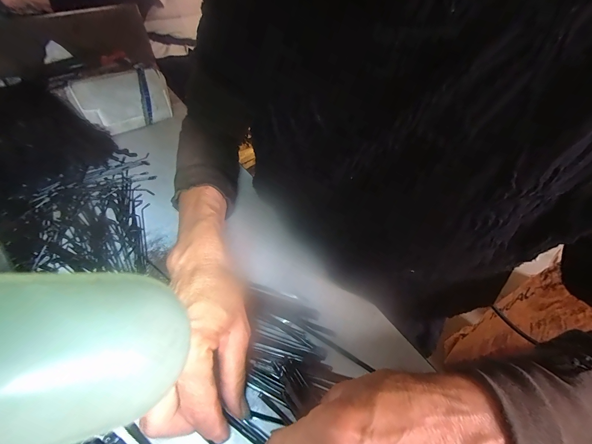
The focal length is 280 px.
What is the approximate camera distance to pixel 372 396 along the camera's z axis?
166 millimetres

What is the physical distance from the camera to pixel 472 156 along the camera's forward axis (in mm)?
136

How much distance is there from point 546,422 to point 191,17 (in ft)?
3.68

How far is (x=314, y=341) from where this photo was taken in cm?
24.3

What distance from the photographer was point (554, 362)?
187mm

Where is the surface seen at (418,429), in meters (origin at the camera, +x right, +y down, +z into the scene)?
(0.068, 0.115, 0.158)

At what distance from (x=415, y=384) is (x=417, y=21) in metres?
0.20

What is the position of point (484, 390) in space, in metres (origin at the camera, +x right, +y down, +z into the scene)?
(0.115, 0.103, 0.173)

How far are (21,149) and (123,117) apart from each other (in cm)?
13.2

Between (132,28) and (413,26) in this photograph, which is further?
(132,28)

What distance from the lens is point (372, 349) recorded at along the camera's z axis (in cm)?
25.5

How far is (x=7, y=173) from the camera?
0.30 metres

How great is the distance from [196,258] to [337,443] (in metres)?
0.15

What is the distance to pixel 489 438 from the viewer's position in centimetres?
16.2

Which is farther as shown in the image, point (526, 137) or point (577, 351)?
point (577, 351)

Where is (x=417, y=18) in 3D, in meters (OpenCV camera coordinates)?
(0.051, -0.086, 0.116)

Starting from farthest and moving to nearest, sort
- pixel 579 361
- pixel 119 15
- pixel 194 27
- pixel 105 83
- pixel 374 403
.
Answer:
pixel 194 27, pixel 119 15, pixel 105 83, pixel 579 361, pixel 374 403

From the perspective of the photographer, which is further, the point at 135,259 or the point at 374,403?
the point at 135,259

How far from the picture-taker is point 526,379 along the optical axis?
0.17 meters

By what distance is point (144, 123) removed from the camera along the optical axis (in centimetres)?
42.7

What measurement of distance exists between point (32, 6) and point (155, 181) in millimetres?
784

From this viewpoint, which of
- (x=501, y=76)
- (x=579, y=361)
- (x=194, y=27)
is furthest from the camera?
(x=194, y=27)

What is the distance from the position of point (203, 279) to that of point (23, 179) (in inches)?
11.27
